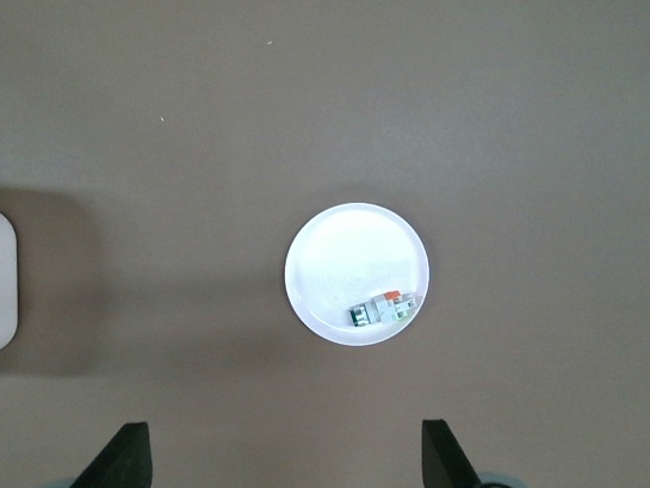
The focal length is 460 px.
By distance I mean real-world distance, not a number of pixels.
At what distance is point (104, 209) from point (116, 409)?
27.7cm

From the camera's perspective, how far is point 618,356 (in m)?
0.614

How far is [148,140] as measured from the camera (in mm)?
597

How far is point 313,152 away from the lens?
1.961ft

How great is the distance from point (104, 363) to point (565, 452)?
2.120 feet

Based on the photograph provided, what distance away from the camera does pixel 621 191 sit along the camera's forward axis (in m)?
0.598

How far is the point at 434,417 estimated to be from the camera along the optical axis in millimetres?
622

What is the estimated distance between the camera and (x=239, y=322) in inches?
24.19

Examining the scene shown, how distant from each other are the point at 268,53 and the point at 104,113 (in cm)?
22.7

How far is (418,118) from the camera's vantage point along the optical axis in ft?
1.947

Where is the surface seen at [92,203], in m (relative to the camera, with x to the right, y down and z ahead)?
(-0.307, -0.054, 0.604)

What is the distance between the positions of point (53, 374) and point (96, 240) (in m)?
0.199

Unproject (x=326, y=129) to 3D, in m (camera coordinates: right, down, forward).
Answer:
(0.001, -0.146, 0.595)

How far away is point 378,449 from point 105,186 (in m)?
0.510

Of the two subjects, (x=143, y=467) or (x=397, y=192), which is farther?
(x=397, y=192)

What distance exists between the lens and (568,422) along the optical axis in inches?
24.45

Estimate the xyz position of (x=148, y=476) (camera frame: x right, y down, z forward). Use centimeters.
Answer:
(-5.9, 7.8, 14.9)

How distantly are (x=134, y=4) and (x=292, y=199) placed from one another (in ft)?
1.039

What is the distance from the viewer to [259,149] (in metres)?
0.598

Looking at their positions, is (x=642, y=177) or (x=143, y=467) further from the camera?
(x=642, y=177)

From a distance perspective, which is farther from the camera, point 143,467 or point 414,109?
point 414,109
